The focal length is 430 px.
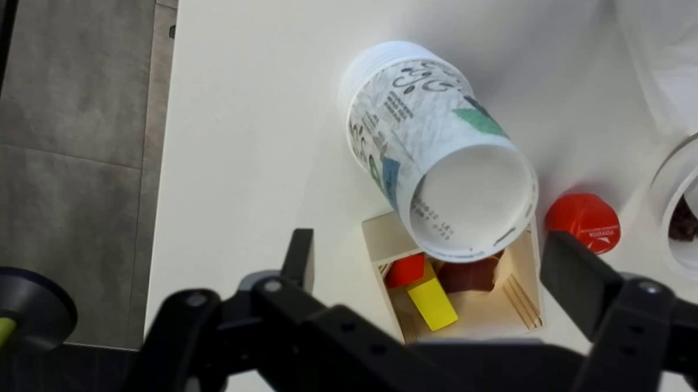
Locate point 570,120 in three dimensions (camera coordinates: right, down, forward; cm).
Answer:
(18.9, -6.4, 36.8)

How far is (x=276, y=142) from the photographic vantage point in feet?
1.11

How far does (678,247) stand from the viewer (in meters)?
0.42

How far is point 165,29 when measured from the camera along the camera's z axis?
1.06m

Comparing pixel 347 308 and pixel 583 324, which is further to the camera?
pixel 583 324

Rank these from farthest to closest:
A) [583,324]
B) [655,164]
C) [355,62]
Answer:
[655,164]
[355,62]
[583,324]

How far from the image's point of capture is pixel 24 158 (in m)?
1.15

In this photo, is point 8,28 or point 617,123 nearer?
point 8,28

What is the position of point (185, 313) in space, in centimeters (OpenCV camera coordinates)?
(-3.9, 2.8, 10.1)

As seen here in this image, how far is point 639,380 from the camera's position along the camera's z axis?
7.5 centimetres

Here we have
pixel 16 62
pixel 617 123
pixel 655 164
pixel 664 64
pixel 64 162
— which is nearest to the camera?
pixel 664 64

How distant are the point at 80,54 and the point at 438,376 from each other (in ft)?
4.10

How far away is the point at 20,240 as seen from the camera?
4.130 ft

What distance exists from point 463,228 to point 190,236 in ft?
0.83

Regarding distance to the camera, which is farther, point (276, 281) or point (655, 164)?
point (655, 164)

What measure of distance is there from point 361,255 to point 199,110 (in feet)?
0.63

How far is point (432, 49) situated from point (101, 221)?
1.25 m

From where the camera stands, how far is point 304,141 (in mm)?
343

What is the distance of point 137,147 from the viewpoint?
1182mm

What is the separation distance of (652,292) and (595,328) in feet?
0.07

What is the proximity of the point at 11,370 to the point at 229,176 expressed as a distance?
5.519 ft

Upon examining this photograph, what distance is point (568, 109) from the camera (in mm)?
362

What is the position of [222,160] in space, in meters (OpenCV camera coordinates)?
(-0.101, -0.028, 0.340)
